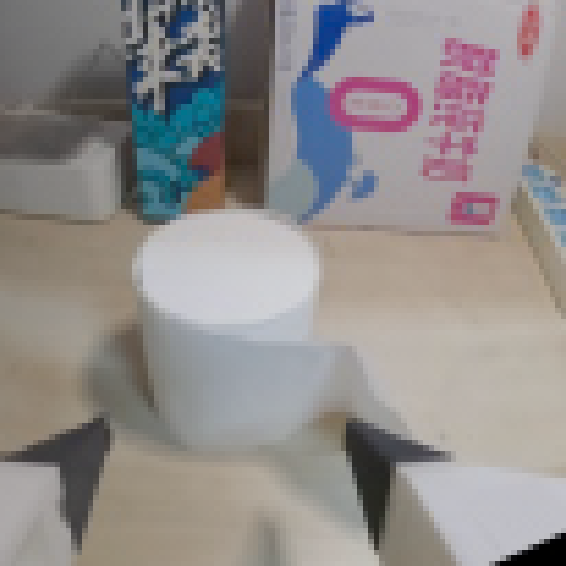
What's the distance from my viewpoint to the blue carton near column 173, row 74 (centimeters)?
30.9

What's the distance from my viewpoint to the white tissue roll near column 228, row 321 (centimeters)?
18.3

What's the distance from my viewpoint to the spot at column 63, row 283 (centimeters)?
33.5

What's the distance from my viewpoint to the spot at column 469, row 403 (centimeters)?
28.4

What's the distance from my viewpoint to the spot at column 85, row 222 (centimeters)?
39.2

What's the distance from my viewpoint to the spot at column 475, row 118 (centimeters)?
33.9

